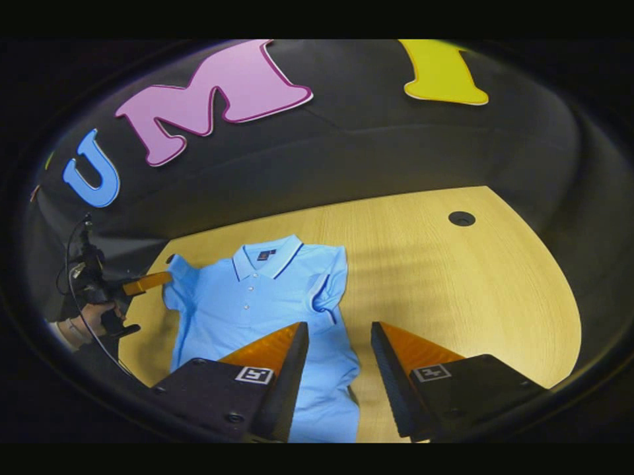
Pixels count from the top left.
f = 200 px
Q1. Looking at this photo, is the shirt at (249,303) or the raised sleeve at (177,276) farther from where the picture was taken?
A1. The raised sleeve.

Q2. Camera distance of point (415,293)? I need it in centimetres.
A2. 27.4 cm.

Q3. Determine the distance from the raised sleeve at (177,276) to point (463,148). I need it in centimetres.
A3. 77.9 cm.

Q4. Depth of point (364,146) minus depth of point (308,115)? I need it in centimetres.
A4. 6.9 cm.

Q5. How far does point (284,139) lie from the point of view of this shot? I need it in centimetres.
A5. 33.1 cm.

Q6. Of point (337,256) and point (390,312), which lies nearer to the camera?
A6. Point (390,312).

Q7. How far do you reckon point (364,146) is from the shirt at (249,303)? I need it in centimetres.
A7. 41.3 cm.

